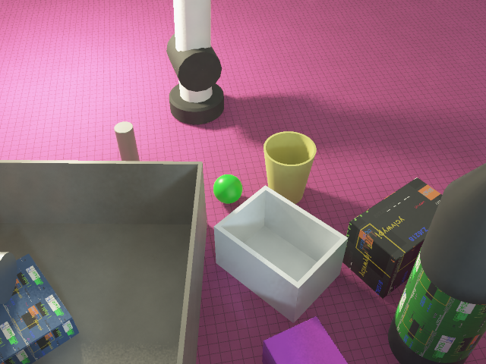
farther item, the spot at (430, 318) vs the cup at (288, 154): cup at (288, 154)
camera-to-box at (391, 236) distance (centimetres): 60.8
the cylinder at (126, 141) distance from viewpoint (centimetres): 76.5
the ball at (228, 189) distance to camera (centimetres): 72.7
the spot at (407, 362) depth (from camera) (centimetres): 57.0
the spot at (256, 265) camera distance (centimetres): 60.6
